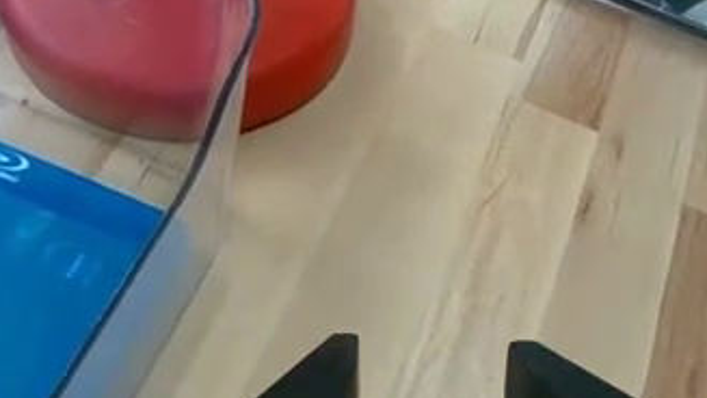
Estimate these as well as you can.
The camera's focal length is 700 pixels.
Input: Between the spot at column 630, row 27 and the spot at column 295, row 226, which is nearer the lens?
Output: The spot at column 295, row 226
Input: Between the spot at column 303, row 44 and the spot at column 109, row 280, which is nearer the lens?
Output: The spot at column 109, row 280
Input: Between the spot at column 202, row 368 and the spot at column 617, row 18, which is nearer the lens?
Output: The spot at column 202, row 368
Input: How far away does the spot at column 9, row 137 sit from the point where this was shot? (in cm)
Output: Approximately 27.7 centimeters
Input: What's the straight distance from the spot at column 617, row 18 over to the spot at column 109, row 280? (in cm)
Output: Approximately 27.7 centimeters
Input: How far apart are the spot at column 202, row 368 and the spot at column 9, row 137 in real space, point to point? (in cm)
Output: Approximately 12.0 centimeters
